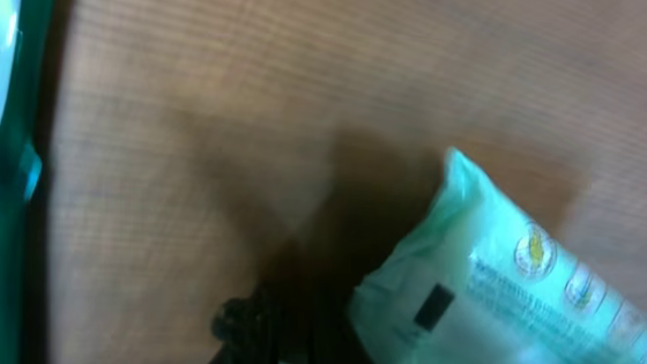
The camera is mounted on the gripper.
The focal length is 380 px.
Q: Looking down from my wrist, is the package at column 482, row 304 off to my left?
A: No.
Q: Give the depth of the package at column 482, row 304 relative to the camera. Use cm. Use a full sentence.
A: As far as I can tell, the package at column 482, row 304 is 9.3 centimetres from the camera.
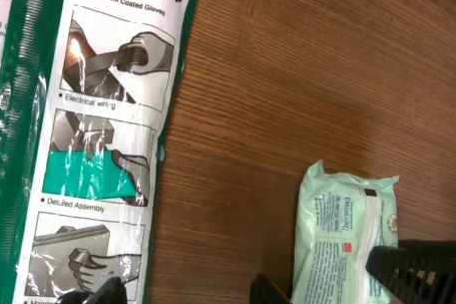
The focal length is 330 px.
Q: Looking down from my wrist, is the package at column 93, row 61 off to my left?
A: Yes.
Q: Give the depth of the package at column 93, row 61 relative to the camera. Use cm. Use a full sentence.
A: As far as I can tell, the package at column 93, row 61 is 14.9 centimetres from the camera.
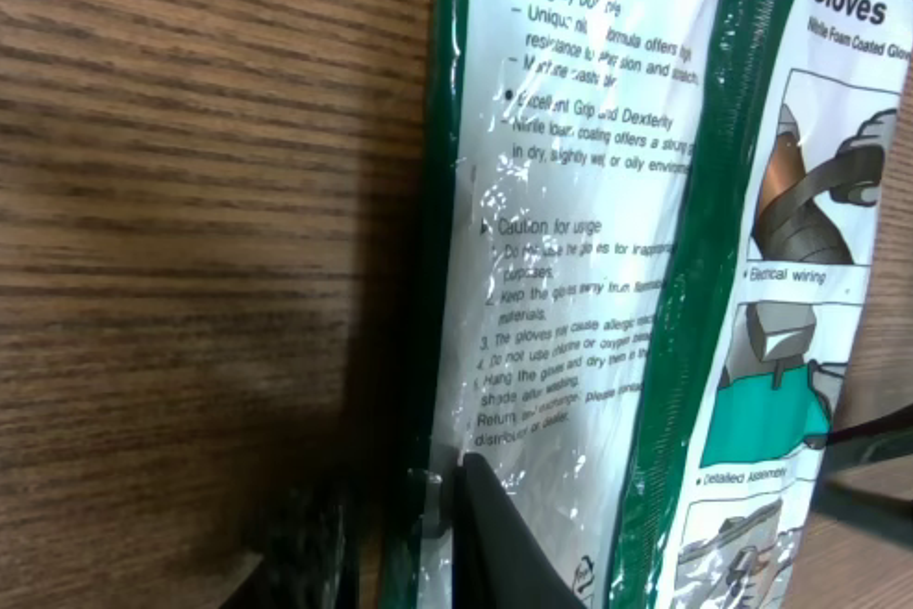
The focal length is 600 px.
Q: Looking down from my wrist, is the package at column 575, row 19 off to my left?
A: No.
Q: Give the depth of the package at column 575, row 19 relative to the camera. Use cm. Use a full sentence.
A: As far as I can tell, the package at column 575, row 19 is 9.6 centimetres from the camera.
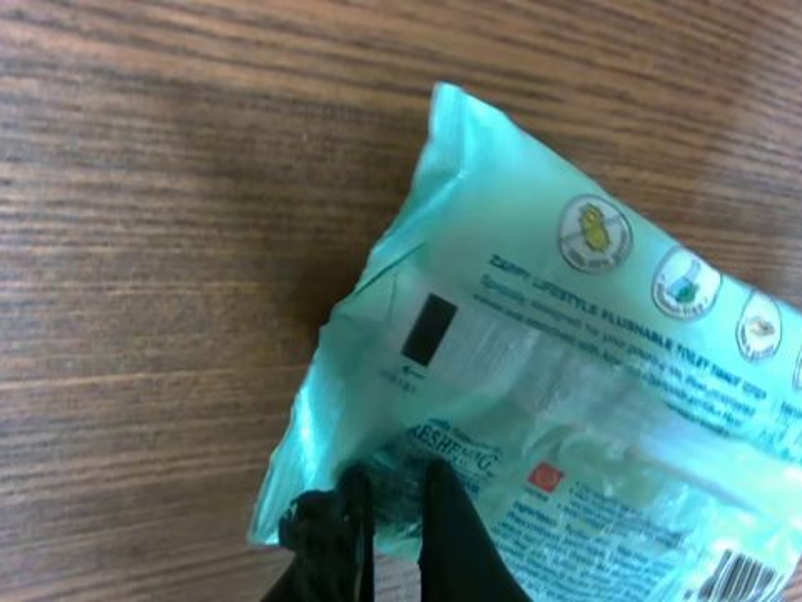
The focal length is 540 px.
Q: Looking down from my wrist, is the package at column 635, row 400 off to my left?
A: No.
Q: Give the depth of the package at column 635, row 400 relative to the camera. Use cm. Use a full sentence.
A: As far as I can tell, the package at column 635, row 400 is 9.4 centimetres from the camera.
